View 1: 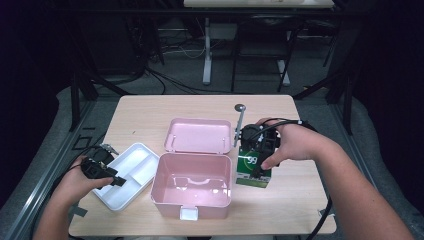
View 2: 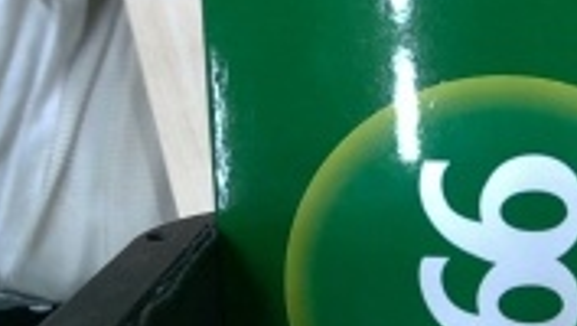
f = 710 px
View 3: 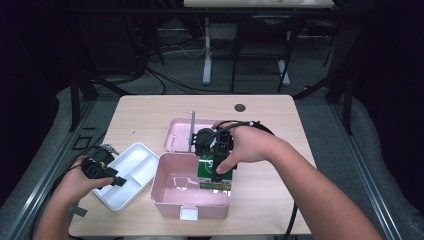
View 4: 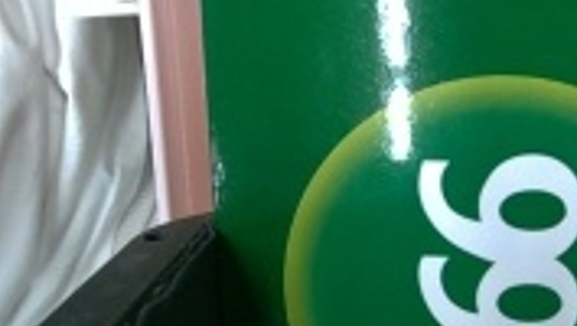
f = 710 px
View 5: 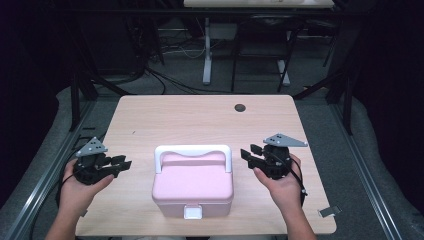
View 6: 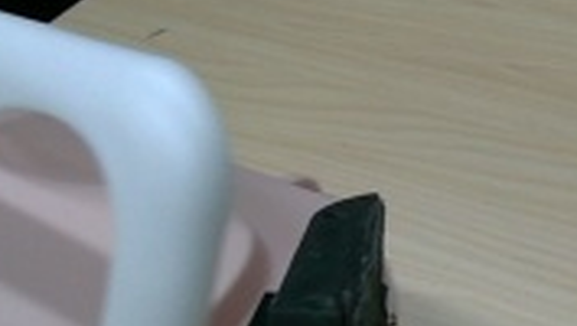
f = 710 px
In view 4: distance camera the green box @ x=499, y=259 Somewhere near 0.078 m.
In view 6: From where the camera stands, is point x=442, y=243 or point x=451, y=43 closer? That would be point x=442, y=243.
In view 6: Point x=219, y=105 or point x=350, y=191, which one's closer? Point x=350, y=191, by the look of it.
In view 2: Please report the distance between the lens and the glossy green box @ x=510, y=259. 0.079 m or so.
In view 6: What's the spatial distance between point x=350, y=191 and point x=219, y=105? It comes to 0.129 m.
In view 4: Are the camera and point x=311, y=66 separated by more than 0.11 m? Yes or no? no
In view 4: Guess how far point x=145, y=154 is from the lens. I'd estimate 0.380 m.
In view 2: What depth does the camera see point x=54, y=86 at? I'd estimate 0.389 m.
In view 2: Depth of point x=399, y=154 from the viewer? 0.081 m.
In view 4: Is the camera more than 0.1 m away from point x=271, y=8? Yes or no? no
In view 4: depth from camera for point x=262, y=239 Its depth is about 0.088 m.
